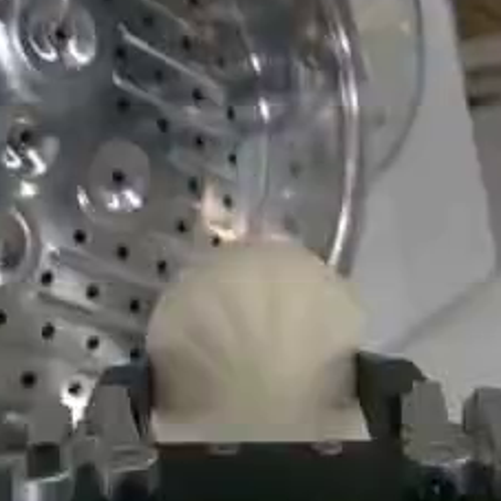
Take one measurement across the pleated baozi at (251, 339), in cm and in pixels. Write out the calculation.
True span ≈ 6.0 cm
Edges: (148, 339), (360, 339)
Apparent span = 360 - 148 = 212 px
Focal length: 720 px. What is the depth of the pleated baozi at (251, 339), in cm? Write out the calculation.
Distance from the camera = focal length × true span / apparent span = 720 × 6.0 / 212 = 20.4 cm
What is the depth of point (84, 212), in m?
0.343
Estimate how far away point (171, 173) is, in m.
0.371
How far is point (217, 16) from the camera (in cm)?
38.9
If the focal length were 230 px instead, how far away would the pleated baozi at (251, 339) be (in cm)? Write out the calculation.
Distance from the camera = focal length × true span / apparent span = 230 × 6.0 / 212 = 6.5 cm
